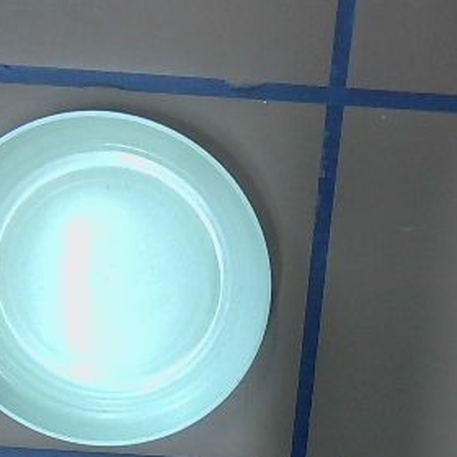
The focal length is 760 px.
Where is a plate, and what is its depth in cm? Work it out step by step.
Pixel: (103, 275)
Opposite edges: (100, 111), (100, 444)
Size in the image = 444 − 111 = 333 px
Physical size ≈ 19.7 cm
Distance from the camera = focal length × physical size / size in the image = 760 × 19.7 / 333 = 45.0 cm
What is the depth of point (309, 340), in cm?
47.5
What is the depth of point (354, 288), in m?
0.47
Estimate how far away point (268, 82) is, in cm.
43.3
